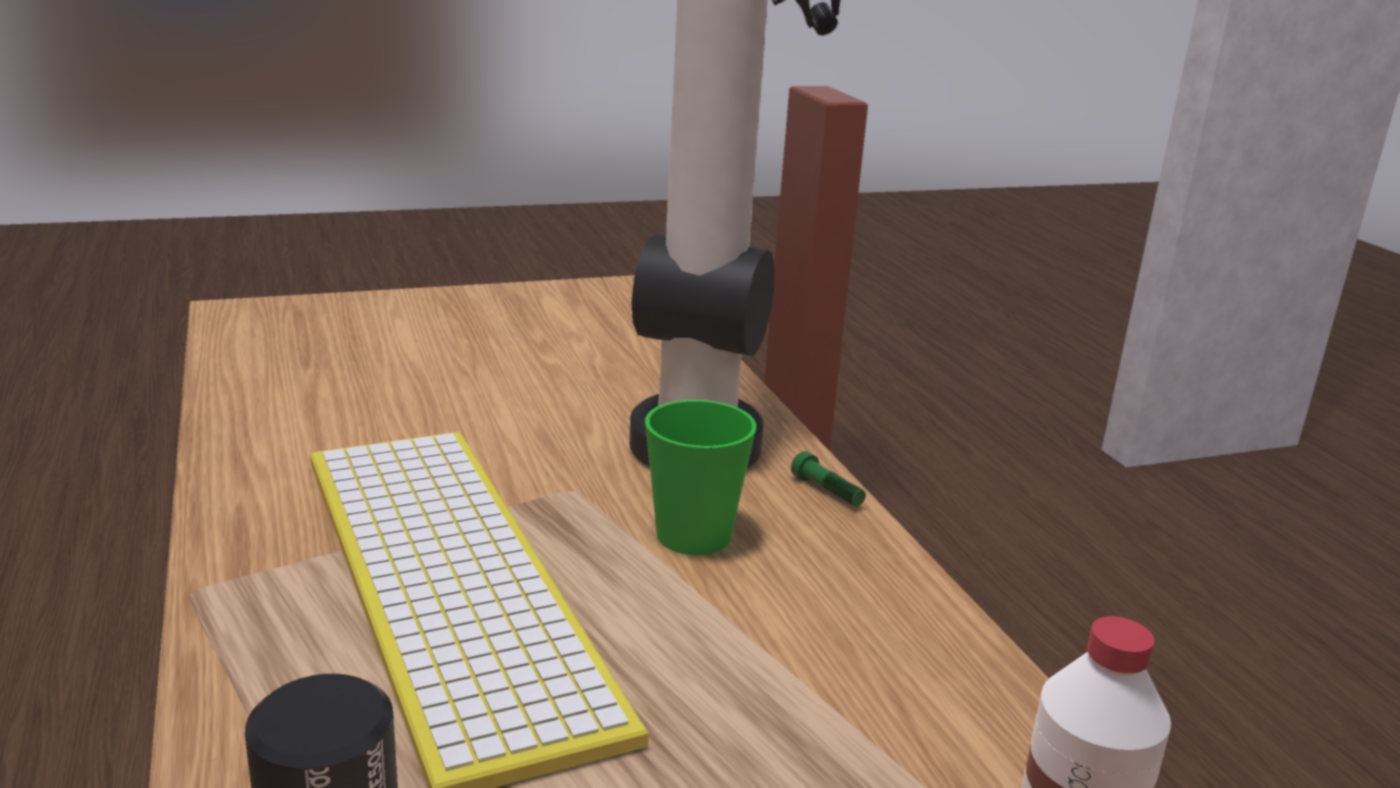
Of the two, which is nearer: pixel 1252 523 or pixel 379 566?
pixel 379 566

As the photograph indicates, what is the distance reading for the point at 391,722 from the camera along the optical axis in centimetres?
56.1

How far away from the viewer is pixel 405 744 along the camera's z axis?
71.9cm

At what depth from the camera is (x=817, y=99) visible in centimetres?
203.2

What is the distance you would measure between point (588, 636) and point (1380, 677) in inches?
84.36

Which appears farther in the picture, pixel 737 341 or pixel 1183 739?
pixel 1183 739

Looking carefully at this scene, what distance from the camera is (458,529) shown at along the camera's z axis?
3.023ft

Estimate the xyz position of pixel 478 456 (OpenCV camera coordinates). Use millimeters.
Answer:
(-196, 55, 1064)

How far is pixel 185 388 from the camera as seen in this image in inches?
45.64

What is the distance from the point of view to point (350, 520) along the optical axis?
0.919 metres

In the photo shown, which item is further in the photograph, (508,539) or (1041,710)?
(508,539)

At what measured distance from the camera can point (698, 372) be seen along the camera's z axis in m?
1.031

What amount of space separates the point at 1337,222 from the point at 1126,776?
291.4cm

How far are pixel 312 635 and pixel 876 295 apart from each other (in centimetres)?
368.1

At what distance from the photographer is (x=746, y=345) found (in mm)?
1007

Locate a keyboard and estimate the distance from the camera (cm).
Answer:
(468,618), 81.1 cm

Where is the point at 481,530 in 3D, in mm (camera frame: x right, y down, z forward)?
(-167, 104, 918)

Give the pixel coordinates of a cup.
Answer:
(697, 473)

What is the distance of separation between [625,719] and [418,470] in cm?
35.7
